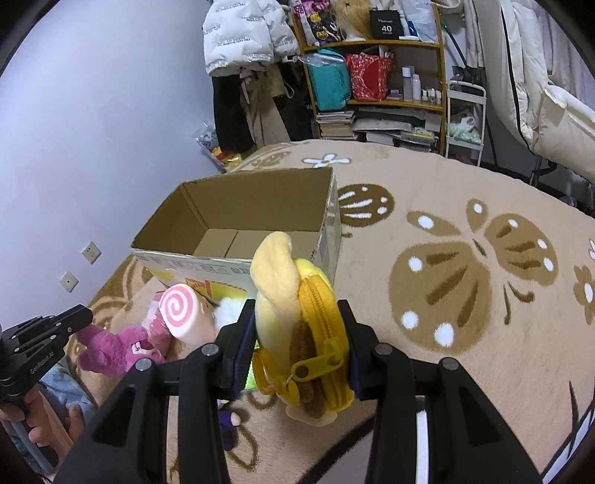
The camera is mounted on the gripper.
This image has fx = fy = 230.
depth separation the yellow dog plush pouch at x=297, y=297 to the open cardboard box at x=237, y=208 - 0.251 m.
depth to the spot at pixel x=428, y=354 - 0.193 m.
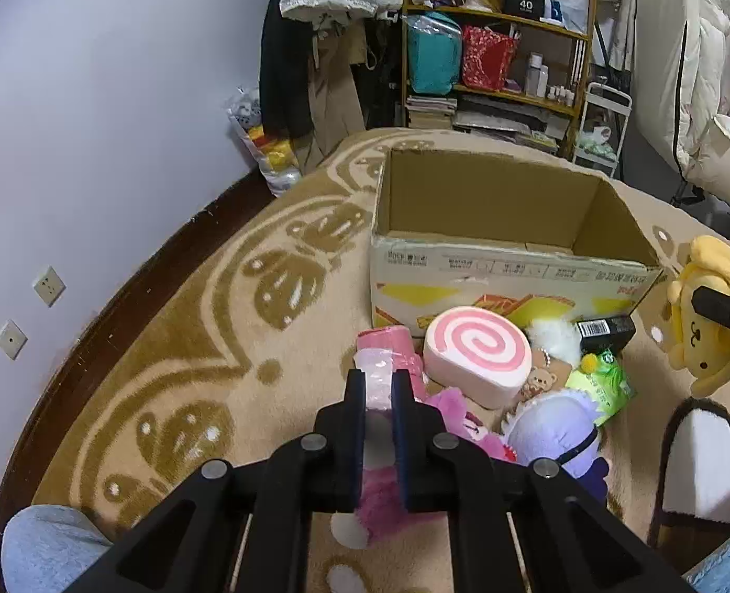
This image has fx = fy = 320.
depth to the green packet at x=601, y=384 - 0.204 m.
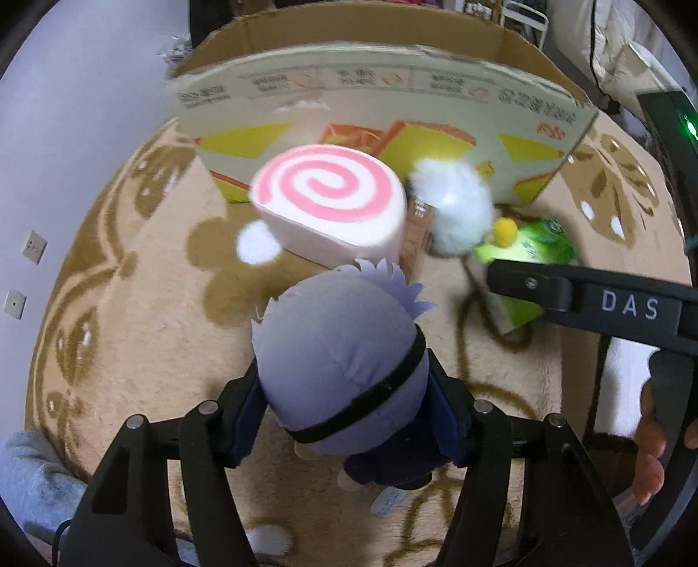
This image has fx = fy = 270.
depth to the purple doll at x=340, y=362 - 0.076 m.
